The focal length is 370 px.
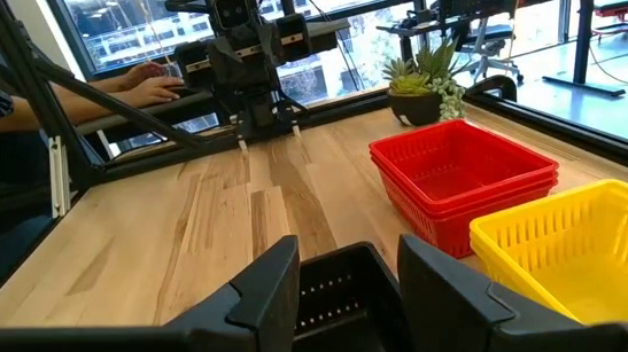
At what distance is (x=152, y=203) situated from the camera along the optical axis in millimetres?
560

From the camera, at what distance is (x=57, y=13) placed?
295.3 centimetres

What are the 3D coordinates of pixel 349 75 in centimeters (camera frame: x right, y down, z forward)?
(32.7, -92.7, 345.2)

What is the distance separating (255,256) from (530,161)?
0.900ft

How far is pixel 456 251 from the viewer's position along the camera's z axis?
1.030 feet

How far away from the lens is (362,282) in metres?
0.27

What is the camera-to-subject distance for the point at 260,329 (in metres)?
0.06

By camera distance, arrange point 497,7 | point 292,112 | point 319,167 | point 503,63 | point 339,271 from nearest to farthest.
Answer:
point 339,271
point 319,167
point 292,112
point 497,7
point 503,63

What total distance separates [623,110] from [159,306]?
3191mm

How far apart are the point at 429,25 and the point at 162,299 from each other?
2.46 metres

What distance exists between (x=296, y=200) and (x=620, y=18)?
15.523ft

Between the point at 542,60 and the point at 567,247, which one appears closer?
the point at 567,247

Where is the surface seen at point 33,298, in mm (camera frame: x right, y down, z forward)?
(-305, 134, 399)

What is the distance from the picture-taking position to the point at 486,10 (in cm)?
225.9

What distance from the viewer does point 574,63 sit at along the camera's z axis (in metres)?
3.10

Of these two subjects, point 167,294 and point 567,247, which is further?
point 167,294

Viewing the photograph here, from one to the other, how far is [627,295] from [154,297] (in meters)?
0.39

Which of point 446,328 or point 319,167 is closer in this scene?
point 446,328

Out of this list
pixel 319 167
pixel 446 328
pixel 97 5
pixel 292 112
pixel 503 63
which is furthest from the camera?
pixel 503 63

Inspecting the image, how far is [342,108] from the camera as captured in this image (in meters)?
0.76

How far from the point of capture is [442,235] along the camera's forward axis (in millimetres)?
300

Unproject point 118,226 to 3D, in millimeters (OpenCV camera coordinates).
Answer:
(-270, 70, 512)

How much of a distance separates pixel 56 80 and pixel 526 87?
141.87 inches
